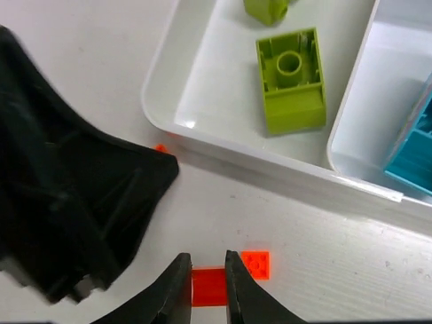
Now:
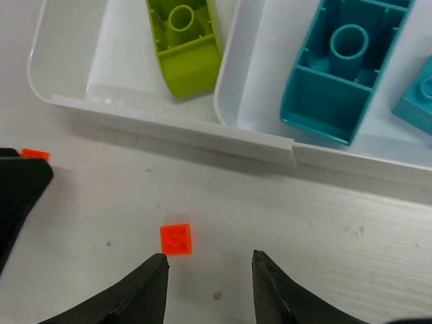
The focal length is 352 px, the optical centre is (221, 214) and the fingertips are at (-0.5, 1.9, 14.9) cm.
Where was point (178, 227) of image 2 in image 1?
[259, 254]
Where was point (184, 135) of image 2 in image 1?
[285, 172]
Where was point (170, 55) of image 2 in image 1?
[275, 96]
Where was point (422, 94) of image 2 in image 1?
out of view
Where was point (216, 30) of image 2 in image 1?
[323, 80]
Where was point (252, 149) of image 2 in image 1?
[350, 193]
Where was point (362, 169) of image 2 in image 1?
out of view
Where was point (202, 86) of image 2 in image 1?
[294, 126]
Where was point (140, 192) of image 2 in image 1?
[222, 216]
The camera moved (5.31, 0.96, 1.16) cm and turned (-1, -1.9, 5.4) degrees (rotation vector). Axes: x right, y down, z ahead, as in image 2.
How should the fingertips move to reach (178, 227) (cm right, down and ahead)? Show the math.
Match in image 1: (259, 254)
Lens distortion: small
Corrected for the turn = (259, 254) rotated by (1, 1.9, -5.4) degrees = (274, 244)
Parallax in x = 274 − 178 = 96 px
Pixels from centre = 274 − 221 = 53 px
Depth = (focal length × move right − pixels from centre × move ahead) ÷ parallax = (352 × 5.31 − 53 × 1.16) ÷ 96 = (1869.12 − 61.48) ÷ 96 = 1807.64 ÷ 96 = 18.8 cm
Right of the camera = (x − centre x) × depth ÷ focal length = (178 − 221) × 18.8 ÷ 352 = -2.3 cm
Down from the camera = (y − centre y) × depth ÷ focal length = (227 − 214) × 18.8 ÷ 352 = 0.7 cm
Offset = (right, down, depth) − fingertips = (-2.3, 0.7, 18.8) − (-0.5, 1.9, 14.9) = (-1.8, -1.2, 3.9) cm
Is that point where the fingertips would close? no
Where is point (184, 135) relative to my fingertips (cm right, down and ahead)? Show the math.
Match in image 1: (285, 172)
Lens distortion: small
Corrected for the turn = (285, 172) rotated by (1, 1.9, -5.4) degrees = (293, 159)
Parallax in x = 293 − 184 = 109 px
Pixels from centre = 293 − 221 = 72 px
Depth = (focal length × move right − pixels from centre × move ahead) ÷ parallax = (352 × 5.31 − 72 × 1.16) ÷ 109 = (1869.12 − 83.52) ÷ 109 = 1785.6 ÷ 109 = 16.4 cm
Right of the camera = (x − centre x) × depth ÷ focal length = (184 − 221) × 16.4 ÷ 352 = -1.7 cm
Down from the camera = (y − centre y) × depth ÷ focal length = (135 − 214) × 16.4 ÷ 352 = -3.7 cm
Offset = (right, down, depth) − fingertips = (-1.7, -3.7, 16.4) − (-0.5, 1.9, 14.9) = (-1.2, -5.6, 1.5) cm
Is that point where the fingertips would close? no
